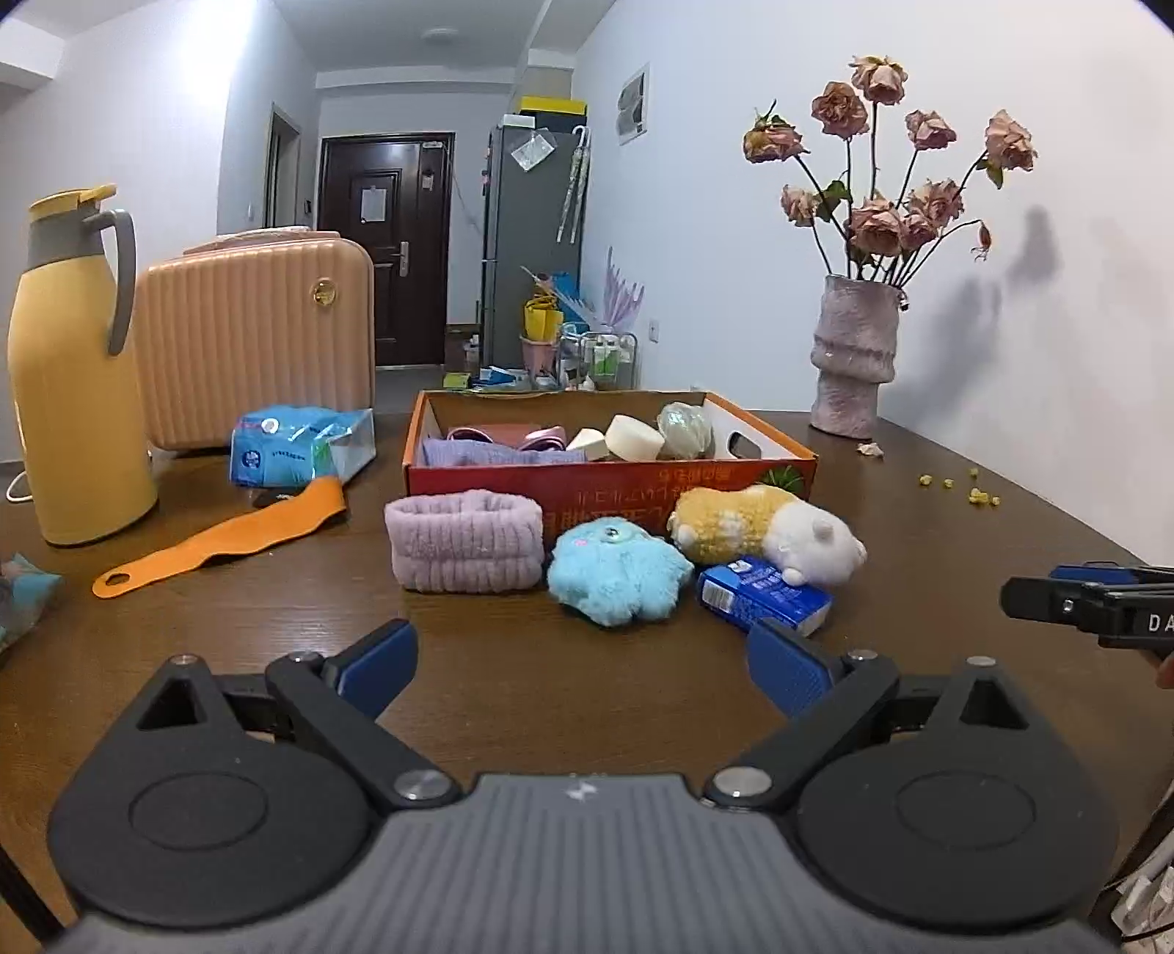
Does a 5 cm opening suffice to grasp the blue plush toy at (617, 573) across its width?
Nope
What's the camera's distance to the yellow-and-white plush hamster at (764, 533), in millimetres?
~348 mm
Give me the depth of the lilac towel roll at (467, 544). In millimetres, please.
~329 mm
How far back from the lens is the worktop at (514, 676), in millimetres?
~281 mm
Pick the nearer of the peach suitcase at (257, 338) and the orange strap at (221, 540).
The orange strap
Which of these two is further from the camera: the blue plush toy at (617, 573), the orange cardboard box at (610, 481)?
The orange cardboard box
